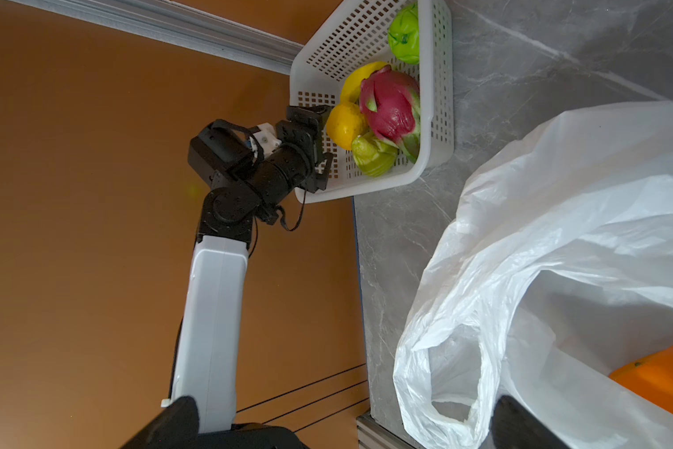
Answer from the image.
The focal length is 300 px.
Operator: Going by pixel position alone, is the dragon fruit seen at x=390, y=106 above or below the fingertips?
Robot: The dragon fruit seen at x=390, y=106 appears above the fingertips in the camera image.
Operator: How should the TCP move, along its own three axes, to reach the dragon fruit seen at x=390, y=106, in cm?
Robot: You'd move 6.9 cm right, 5.8 cm up and 38.2 cm forward.
